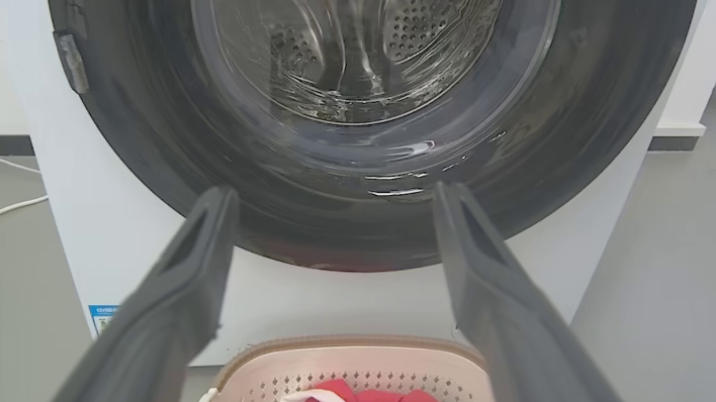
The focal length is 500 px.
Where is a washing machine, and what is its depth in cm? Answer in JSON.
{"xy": [346, 10], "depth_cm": 45.5}
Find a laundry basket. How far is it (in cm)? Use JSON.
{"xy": [377, 362], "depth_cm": 54.3}
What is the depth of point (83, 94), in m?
0.391
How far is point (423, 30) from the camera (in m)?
0.475
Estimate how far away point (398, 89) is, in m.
0.503
